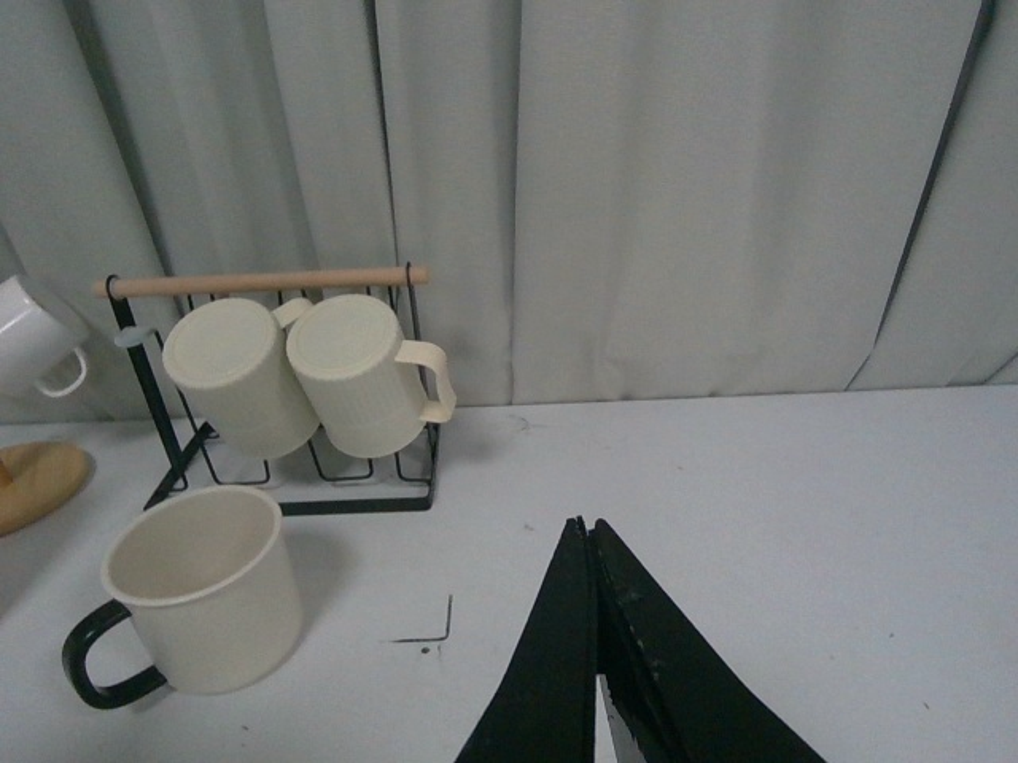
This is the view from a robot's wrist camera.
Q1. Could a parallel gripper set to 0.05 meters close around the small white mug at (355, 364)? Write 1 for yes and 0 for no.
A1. 0

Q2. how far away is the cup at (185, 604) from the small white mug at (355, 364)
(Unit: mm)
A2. about 165 millimeters

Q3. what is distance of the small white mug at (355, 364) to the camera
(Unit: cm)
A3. about 40.4 centimeters

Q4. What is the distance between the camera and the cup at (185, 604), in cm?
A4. about 32.0 centimeters

